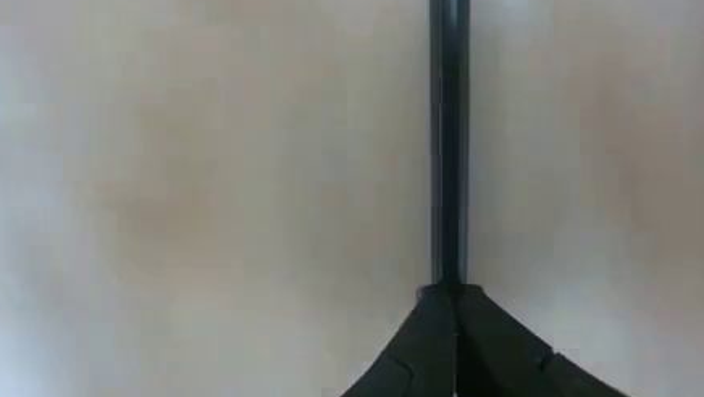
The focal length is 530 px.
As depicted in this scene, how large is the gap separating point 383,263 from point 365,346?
1.9 centimetres

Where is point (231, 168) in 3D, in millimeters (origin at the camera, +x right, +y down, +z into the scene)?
(-23, -6, 105)

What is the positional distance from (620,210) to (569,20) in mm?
37

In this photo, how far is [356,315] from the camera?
0.357 feet

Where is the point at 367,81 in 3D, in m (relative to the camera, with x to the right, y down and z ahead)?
(0.003, -0.021, 0.098)

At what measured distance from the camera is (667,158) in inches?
3.70

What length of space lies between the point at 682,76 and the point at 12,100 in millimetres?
125

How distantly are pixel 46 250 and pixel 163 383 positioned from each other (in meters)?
0.037

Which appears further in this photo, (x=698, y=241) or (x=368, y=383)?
(x=698, y=241)

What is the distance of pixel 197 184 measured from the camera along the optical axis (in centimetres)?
10.6

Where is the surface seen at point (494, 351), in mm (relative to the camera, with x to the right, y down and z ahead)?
(21, 22, 75)

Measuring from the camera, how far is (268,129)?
4.02 inches

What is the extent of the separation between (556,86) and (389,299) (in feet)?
0.170

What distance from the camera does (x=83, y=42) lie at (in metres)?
0.102

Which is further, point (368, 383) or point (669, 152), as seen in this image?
point (669, 152)

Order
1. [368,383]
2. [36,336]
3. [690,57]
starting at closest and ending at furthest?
1. [368,383]
2. [690,57]
3. [36,336]

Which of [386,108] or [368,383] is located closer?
[368,383]

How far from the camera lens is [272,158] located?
0.103 meters

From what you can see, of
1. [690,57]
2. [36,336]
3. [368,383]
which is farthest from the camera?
[36,336]

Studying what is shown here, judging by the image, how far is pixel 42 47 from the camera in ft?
0.340

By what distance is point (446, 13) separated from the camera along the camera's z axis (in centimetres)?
9.4

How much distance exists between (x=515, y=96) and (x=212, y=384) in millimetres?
87

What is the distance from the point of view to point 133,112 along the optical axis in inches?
4.11
